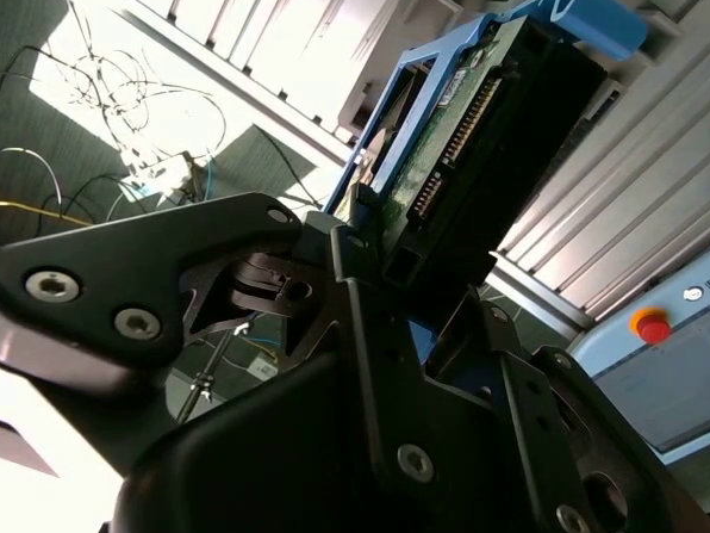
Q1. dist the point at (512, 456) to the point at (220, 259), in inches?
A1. 3 inches.

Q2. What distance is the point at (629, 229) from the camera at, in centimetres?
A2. 48 centimetres.

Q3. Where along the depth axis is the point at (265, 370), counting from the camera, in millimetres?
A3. 1710 millimetres.

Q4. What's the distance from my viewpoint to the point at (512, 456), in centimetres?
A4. 8 centimetres.

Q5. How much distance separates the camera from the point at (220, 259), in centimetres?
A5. 10 centimetres.

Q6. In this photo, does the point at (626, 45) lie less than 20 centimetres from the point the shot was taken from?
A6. Yes.

